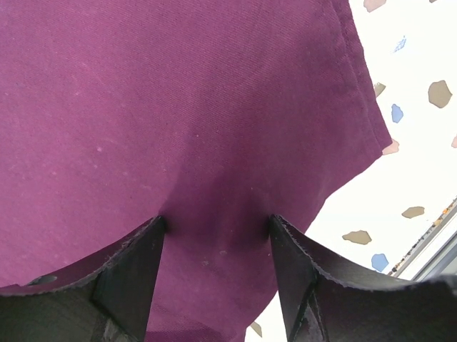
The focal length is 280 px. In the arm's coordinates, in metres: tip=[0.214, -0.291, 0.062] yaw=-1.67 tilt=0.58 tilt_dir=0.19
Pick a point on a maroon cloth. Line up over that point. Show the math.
Maroon cloth: at (215, 115)
Where the gripper would land: (217, 219)
Gap right in the picture ≈ 0.000 m
Gap up in the picture ≈ 0.054 m
Picture right, in the arm's axes = (cos(yaw), sin(yaw)) = (cos(-1.67), sin(-1.67)) = (-0.099, -0.995)
Picture up, in the arm's axes = (-sin(yaw), cos(yaw)) = (0.995, -0.099)
Move = gap right × picture right + gap up × picture up = 0.000 × (-0.099, -0.995) + 0.054 × (0.995, -0.099) = (0.054, -0.005) m
Goal = tip + move = (0.214, -0.291) + (0.054, -0.005) = (0.268, -0.296) m
Distance to move = √(0.054² + (-0.005)²) = 0.054 m
Lined up to begin with (within 0.02 m)? 0.054 ≥ 0.02, so no
